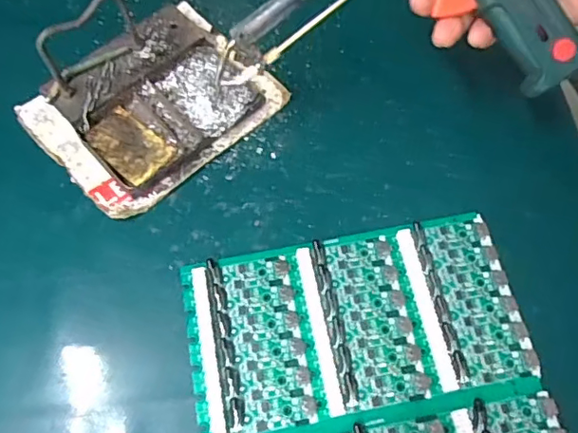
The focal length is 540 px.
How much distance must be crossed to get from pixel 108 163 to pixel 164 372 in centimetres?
13.7

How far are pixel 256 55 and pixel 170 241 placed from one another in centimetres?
12.5

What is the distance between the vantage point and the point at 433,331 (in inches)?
12.00

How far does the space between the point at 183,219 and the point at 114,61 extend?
119mm

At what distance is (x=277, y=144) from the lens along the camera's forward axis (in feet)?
1.197

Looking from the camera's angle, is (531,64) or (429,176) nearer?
(531,64)

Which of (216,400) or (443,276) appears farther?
(443,276)

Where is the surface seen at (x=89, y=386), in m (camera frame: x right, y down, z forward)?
(-0.110, 0.094, 0.300)

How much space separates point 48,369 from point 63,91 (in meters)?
0.172

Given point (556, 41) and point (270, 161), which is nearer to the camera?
point (556, 41)

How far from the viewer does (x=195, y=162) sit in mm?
356

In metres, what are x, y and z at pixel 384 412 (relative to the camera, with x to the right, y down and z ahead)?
(0.052, 0.105, 0.289)

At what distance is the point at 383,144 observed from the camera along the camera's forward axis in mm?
364

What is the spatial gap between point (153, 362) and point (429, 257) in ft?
0.565

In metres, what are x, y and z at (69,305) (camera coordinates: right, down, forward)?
(-0.129, 0.052, 0.319)

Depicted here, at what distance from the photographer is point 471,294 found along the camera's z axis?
31.6 cm

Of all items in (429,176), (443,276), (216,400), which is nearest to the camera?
(216,400)

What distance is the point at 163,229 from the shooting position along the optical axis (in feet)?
1.114

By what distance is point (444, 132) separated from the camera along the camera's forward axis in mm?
368

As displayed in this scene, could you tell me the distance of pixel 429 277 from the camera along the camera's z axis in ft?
1.039

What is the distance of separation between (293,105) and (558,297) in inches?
8.26

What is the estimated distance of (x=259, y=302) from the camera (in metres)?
0.316

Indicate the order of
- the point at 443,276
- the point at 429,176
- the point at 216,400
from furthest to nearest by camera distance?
the point at 429,176
the point at 443,276
the point at 216,400
